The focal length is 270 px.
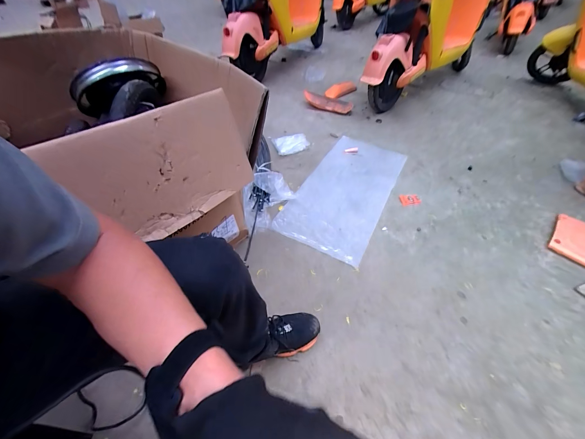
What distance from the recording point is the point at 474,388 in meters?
0.68

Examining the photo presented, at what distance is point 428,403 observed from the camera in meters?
0.65

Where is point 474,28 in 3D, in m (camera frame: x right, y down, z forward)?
(1.303, -1.364, 1.924)

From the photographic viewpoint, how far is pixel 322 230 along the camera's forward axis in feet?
3.28

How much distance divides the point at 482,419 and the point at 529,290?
0.47m

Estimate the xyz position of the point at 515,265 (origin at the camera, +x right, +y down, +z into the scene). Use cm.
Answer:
(79.1, 16.5, 95.4)

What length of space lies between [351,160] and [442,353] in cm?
88.2

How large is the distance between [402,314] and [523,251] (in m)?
0.59

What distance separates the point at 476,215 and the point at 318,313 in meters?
0.82

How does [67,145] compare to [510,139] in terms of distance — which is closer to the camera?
[67,145]

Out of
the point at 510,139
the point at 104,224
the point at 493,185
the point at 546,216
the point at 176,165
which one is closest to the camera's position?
the point at 104,224

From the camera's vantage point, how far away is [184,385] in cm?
19.0

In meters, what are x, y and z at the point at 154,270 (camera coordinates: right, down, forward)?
(-0.132, 0.049, 0.258)

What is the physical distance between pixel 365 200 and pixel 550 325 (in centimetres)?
69.6

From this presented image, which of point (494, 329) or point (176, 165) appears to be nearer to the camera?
point (176, 165)

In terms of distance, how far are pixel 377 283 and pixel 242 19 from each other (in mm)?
1753

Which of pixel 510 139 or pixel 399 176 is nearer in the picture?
pixel 399 176

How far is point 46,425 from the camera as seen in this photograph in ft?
1.58

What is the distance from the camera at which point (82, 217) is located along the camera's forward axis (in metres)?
0.24

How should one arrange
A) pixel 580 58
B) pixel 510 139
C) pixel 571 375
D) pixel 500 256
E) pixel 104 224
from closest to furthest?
pixel 104 224, pixel 571 375, pixel 500 256, pixel 510 139, pixel 580 58

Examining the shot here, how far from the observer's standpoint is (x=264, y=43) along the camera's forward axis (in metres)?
1.74

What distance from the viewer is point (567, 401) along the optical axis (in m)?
0.66

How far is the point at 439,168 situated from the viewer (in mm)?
1338
